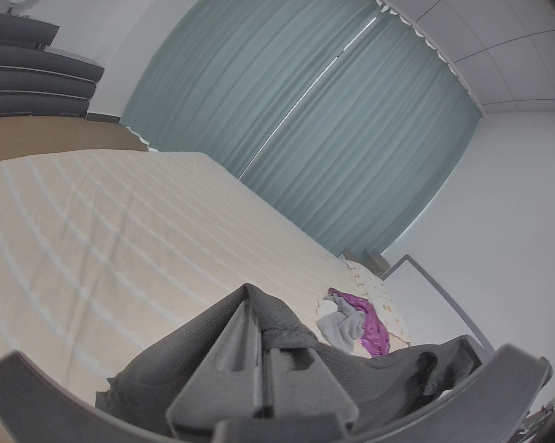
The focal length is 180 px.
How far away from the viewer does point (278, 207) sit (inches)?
Close to 66.6 in.
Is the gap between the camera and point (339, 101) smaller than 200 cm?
yes
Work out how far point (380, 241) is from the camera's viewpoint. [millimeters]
Somewhere near 1806 mm.
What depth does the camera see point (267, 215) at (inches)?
The camera is 44.6 in from point (267, 215).
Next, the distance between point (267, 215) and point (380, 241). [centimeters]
Looks like 139.1 cm.
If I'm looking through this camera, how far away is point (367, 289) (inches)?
Somewhere near 45.5 in.
